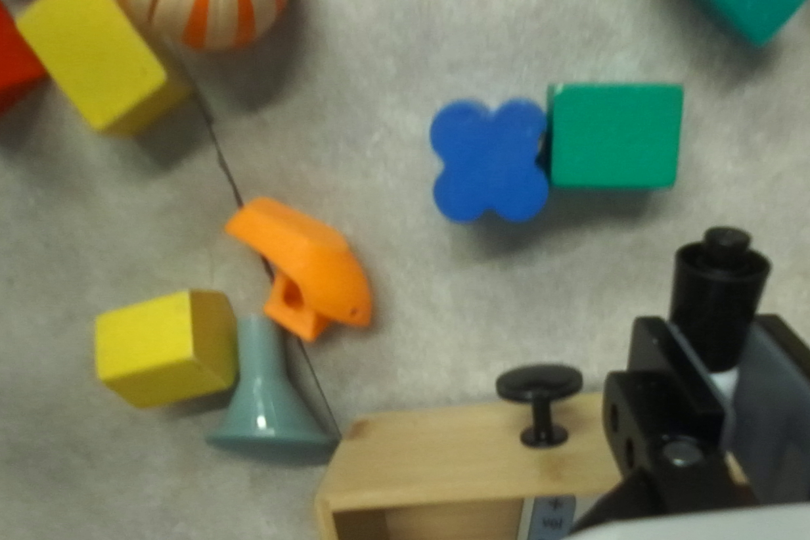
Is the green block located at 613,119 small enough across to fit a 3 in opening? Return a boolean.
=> true
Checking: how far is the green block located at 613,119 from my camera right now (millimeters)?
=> 224 mm
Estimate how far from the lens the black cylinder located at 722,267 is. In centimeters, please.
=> 14.7 cm
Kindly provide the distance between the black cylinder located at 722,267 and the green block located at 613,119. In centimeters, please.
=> 9.7 cm
